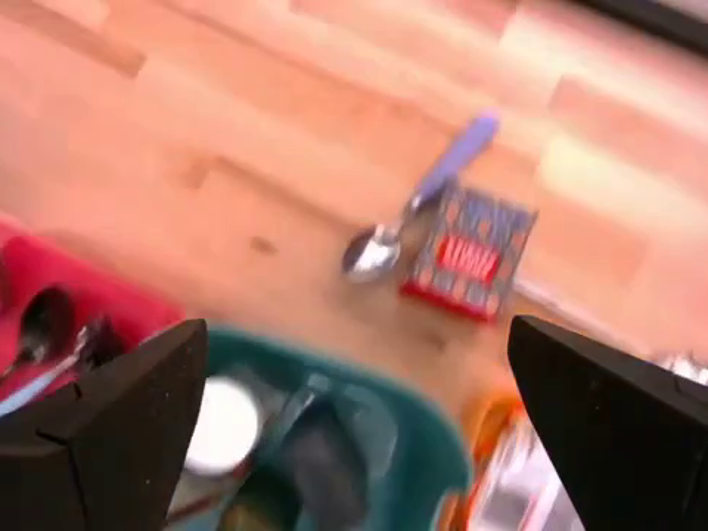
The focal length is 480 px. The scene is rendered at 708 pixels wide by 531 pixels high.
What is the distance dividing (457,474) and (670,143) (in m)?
0.290

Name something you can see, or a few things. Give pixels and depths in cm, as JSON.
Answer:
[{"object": "small red patterned box", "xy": [466, 254], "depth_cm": 31.5}, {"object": "blue-handled metal spoon", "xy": [457, 154], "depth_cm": 36.1}]

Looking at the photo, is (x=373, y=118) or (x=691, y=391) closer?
(x=691, y=391)

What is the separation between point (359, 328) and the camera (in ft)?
1.163

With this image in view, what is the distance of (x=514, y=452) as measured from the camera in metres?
0.294

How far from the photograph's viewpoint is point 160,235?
0.367 meters

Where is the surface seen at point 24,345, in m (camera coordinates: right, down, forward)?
(-0.246, 0.060, 0.343)

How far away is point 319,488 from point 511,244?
7.40 inches

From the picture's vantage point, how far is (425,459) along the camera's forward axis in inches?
11.35

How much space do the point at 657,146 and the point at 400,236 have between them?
0.650 feet

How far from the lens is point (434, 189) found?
1.172 feet

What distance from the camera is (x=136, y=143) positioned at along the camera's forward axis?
376 mm

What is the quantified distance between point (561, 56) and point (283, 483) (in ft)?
1.177

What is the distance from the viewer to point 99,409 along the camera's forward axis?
0.209ft

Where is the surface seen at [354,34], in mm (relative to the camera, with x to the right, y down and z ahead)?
(0, -183, 381)

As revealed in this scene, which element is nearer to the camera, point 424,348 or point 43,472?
point 43,472

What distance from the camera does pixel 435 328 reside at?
1.157ft

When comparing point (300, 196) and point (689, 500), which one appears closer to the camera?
point (689, 500)
